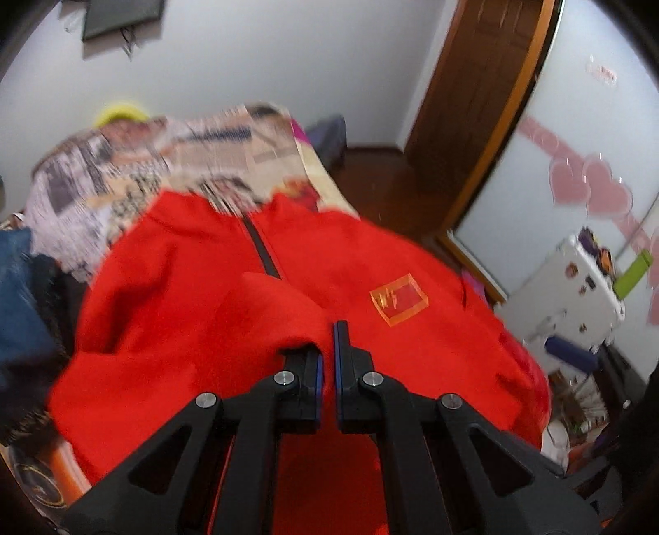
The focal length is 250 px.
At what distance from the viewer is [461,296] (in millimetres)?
339

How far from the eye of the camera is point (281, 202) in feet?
1.115

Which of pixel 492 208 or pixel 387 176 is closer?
pixel 492 208

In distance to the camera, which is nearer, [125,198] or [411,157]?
[125,198]

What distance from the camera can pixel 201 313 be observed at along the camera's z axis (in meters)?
0.226

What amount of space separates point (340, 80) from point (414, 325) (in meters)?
1.659

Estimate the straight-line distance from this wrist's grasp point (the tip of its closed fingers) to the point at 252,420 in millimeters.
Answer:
76

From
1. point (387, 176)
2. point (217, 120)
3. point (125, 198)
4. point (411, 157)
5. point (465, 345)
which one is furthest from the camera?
point (411, 157)

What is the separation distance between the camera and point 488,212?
40.81 inches

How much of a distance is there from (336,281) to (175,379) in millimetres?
191

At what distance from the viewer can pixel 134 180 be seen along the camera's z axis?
0.376 meters

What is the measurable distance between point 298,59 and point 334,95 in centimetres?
39.4

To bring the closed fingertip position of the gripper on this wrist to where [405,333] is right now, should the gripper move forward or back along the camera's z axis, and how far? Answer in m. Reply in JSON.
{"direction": "forward", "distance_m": 0.111}

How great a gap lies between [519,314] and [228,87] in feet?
5.590

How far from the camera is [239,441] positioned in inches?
1.95

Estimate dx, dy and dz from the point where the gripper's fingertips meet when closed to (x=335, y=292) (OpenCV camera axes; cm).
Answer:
(0.5, -0.7, 13.0)

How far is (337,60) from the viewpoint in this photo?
1184 mm

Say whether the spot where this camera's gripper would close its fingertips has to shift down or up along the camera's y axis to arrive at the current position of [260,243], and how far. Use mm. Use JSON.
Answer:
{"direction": "up", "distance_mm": 61}

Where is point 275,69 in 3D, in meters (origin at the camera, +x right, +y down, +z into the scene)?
(-0.304, -1.085, 1.065)

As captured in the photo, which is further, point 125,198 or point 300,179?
point 300,179

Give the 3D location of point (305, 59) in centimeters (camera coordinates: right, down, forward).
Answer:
(-14.4, -118.9, 109.7)

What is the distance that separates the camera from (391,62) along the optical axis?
134.4 centimetres

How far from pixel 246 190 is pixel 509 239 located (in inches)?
44.61

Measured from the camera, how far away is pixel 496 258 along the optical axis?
3.504ft

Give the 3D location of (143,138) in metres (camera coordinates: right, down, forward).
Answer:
(-0.456, -0.309, 0.430)

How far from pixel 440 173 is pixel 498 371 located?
6.383 feet

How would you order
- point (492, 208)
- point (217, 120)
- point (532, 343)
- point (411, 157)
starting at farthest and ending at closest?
1. point (411, 157)
2. point (492, 208)
3. point (532, 343)
4. point (217, 120)
